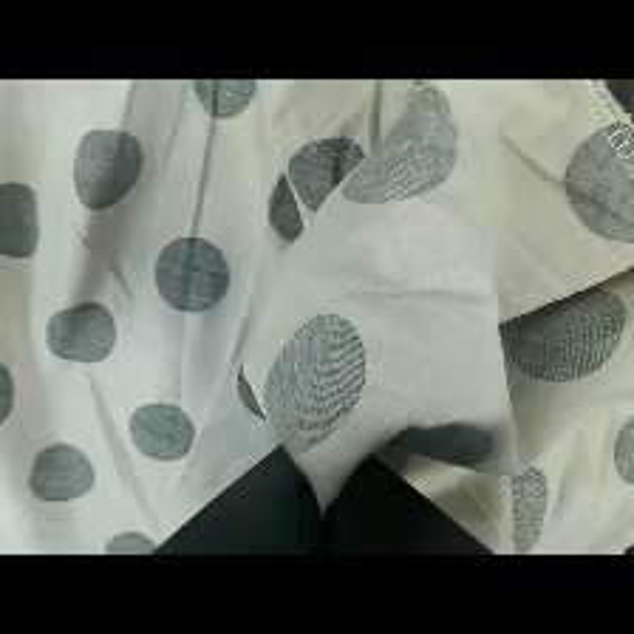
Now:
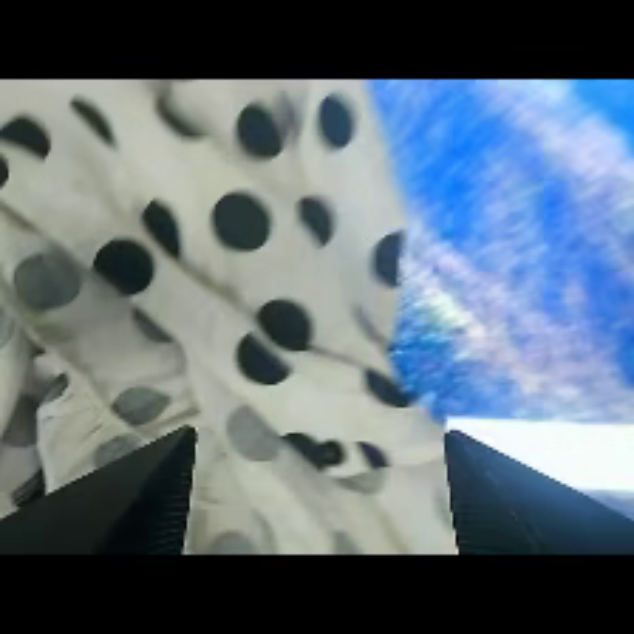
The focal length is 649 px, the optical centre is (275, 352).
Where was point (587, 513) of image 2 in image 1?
on the gripper
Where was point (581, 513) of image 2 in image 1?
on the gripper
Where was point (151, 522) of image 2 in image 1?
on the gripper
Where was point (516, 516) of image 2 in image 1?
on the gripper
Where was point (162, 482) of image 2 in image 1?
on the gripper
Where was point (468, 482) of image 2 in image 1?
on the gripper
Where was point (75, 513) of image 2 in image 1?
on the gripper
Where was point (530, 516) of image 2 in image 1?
on the gripper
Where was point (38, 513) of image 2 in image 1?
on the gripper
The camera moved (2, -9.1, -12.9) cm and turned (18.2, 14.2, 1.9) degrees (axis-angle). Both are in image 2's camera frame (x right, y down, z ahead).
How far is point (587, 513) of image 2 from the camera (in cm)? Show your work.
Match in image 1: it moves with the camera, so can't triangulate
Depth by eye ≈ 11.9 cm
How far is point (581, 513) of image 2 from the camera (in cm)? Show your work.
Match in image 1: it moves with the camera, so can't triangulate
Depth by eye ≈ 11.9 cm
